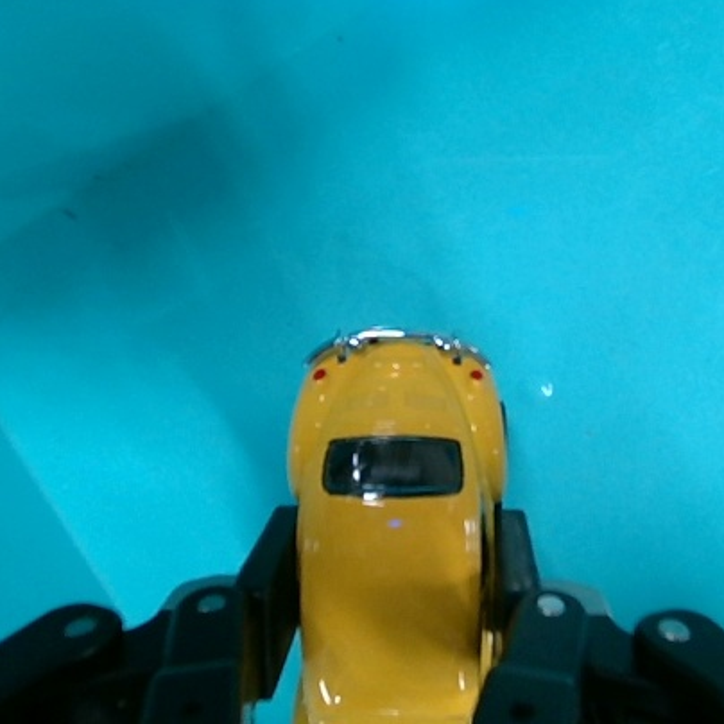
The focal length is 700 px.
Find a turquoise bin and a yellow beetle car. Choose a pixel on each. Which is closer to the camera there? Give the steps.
Turquoise bin: pixel (662, 131), depth ≈ 17.4 cm
Yellow beetle car: pixel (398, 418), depth ≈ 14.1 cm
Depths: 14.1 < 17.4
Closer to the camera: yellow beetle car
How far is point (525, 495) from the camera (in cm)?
19.5
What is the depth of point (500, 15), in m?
0.173
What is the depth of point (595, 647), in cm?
11.1
